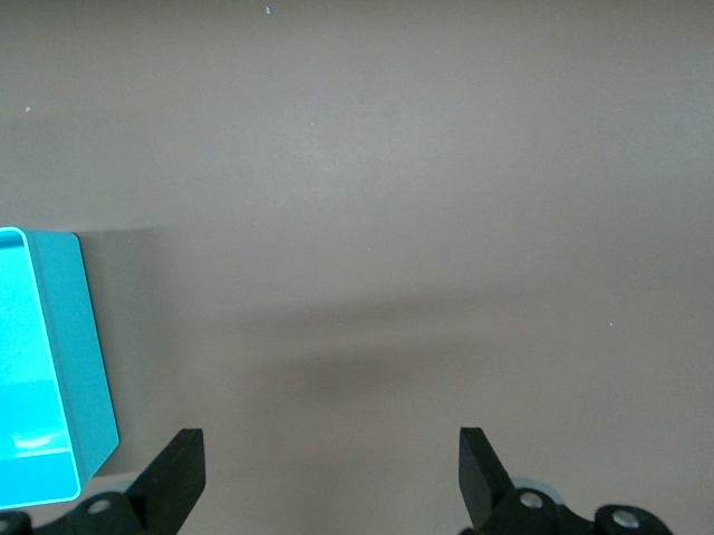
The camera sees the point at [247, 165] at a depth of 55.1 centimetres.
The point at [531, 326] appears at a camera distance of 58.5 centimetres.
Along the camera's viewing axis, the point at [469, 283] is 57.6 centimetres out.
Weighing the point at [299, 49] against the point at [694, 477] for camera distance, the nearer is the point at [299, 49].
The point at [90, 104] appears at a camera distance of 53.8 centimetres.
Looking through the camera, the point at [399, 264] is about 57.1 centimetres away.
